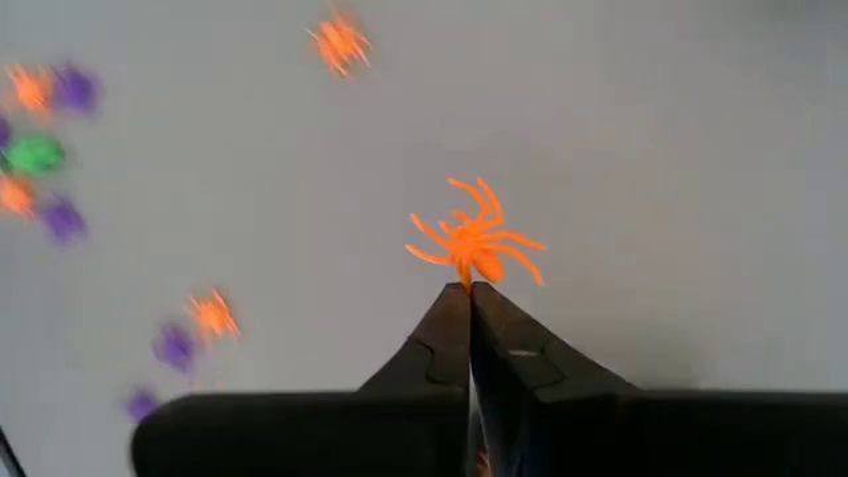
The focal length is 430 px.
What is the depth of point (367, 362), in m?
0.262
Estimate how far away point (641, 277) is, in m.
0.241
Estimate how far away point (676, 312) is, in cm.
24.2
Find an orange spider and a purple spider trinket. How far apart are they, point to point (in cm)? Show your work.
Orange spider: at (339, 40), depth ≈ 23.1 cm
Purple spider trinket: at (172, 343), depth ≈ 27.0 cm
Difference across the image ≈ 20.7 cm
Depth difference = 27.0 − 23.1 = 3.9 cm
Total distance = √(difference across the image² + depth difference²) = √(20.7² + 3.9²) = 21.1 cm
